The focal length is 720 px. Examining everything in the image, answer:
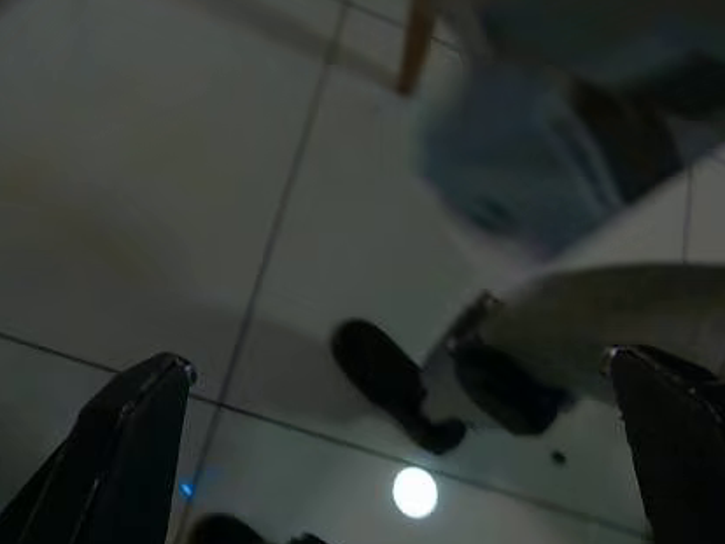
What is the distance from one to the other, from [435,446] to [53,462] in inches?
27.43

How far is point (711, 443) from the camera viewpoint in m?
0.088

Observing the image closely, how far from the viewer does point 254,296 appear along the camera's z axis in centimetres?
77.2

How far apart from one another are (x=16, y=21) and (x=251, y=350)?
0.486 m

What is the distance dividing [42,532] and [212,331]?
0.686m

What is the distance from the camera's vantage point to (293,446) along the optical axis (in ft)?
2.374

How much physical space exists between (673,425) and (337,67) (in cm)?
85.1

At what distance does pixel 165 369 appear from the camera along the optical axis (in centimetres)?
10.4

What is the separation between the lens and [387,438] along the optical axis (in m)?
0.761

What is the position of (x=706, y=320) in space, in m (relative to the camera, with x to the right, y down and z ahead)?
(0.154, 0.022, 0.328)

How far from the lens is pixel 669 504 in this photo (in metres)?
0.095

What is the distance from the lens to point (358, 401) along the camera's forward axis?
2.502ft

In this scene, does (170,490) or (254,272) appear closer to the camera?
(170,490)

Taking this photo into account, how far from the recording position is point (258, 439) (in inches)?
28.37

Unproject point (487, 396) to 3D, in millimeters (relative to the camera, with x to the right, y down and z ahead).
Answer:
(83, 83, 481)

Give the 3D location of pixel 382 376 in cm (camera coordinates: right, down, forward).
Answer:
(2.0, 11.0, 74.6)

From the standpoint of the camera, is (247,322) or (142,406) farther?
(247,322)

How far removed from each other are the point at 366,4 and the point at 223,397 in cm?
53.8

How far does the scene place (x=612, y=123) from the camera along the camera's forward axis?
7.96 inches

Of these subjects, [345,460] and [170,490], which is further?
[345,460]
